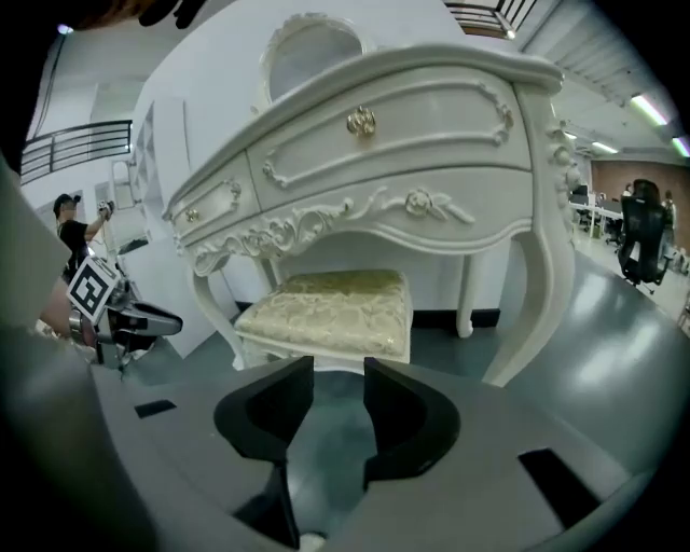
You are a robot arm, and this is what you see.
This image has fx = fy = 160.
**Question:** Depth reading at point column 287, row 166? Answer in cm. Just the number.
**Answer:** 20.2

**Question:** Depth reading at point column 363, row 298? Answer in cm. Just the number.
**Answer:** 28.6

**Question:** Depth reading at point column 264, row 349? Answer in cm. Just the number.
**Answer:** 30.0

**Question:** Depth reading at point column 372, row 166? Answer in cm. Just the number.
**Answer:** 15.9

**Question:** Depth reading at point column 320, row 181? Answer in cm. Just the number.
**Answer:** 19.4

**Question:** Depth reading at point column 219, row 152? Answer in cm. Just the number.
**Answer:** 20.9

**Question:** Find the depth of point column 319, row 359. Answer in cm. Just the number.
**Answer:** 24.3

